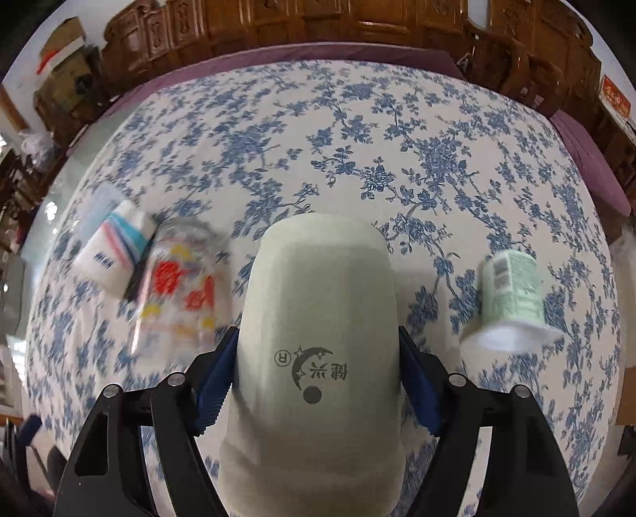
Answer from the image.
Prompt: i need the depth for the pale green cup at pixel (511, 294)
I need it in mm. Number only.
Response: 118

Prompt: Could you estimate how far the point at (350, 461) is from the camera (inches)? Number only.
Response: 2.9

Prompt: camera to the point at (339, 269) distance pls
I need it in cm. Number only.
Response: 10.5

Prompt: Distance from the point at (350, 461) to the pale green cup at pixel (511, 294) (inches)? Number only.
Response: 5.2

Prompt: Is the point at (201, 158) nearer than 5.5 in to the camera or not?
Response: no

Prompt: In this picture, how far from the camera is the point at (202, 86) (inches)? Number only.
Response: 14.6

